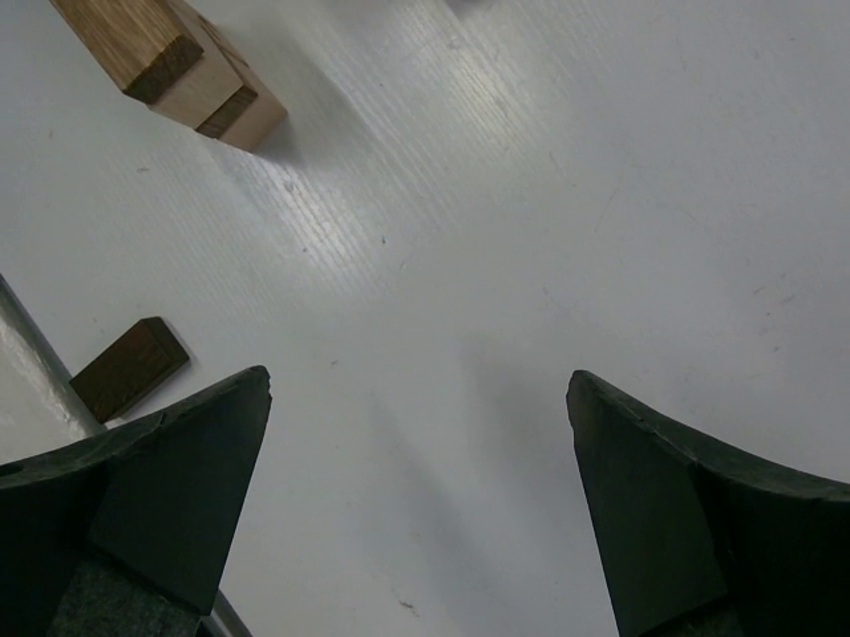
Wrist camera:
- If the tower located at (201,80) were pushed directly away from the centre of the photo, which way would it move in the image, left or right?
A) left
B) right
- A) left
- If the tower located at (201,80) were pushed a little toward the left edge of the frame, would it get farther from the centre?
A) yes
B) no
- A) yes
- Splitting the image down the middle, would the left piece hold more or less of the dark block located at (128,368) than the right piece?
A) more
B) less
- A) more
